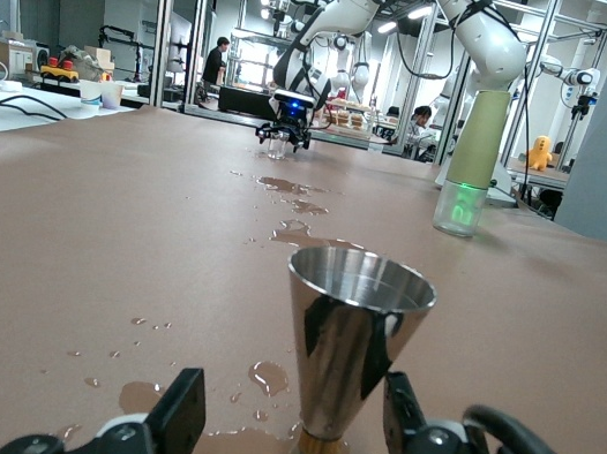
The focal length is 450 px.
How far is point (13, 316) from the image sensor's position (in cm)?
28.3

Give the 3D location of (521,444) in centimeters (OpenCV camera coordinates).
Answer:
(5.1, 5.1, 10.1)

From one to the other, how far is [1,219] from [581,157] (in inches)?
82.97

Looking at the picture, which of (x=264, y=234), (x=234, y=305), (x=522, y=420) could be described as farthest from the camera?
(x=264, y=234)

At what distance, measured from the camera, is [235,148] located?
3.890 ft

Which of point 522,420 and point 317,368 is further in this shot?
point 522,420

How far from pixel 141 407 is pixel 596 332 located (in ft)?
1.41

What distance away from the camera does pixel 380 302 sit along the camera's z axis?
6.01 inches

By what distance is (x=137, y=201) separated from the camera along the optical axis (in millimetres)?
566

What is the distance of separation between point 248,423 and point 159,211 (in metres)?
0.36

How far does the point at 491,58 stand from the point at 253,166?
1.919ft

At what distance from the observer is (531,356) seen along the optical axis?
35.9 cm

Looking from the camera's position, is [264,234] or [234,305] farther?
[264,234]

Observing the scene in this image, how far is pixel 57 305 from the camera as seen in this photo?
30.2 centimetres

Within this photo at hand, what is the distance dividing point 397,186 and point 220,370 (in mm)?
897

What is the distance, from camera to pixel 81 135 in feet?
3.04

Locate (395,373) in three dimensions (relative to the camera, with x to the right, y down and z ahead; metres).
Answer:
(0.031, 0.050, 0.151)

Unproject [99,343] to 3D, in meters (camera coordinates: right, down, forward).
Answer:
(-0.123, 0.071, 0.272)

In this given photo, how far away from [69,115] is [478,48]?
104.6 cm

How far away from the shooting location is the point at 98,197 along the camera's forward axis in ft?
1.80

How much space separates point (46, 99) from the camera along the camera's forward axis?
1.44 meters

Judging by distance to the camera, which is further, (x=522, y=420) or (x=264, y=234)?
(x=264, y=234)

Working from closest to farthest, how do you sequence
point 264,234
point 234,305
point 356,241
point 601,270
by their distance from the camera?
point 234,305 < point 264,234 < point 356,241 < point 601,270
